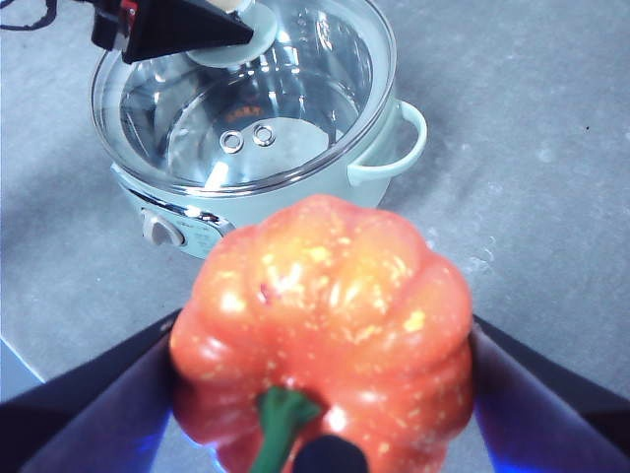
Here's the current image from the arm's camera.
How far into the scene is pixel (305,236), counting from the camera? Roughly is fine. About 96 millimeters
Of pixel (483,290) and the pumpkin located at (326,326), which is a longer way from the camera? Pixel (483,290)
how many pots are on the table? just one
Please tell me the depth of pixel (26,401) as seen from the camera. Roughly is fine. About 78 millimeters
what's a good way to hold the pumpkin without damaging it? grip it gently around its sides and avoid pulling on the stem.
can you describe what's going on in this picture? a gripper is holding a shiny reddish-orange pumpkin with a green stem close to the camera. behind it, a pale green electric pot with a clear glass lid sits on a grey surface. another dark gripper is at the lid's knob near the top left.
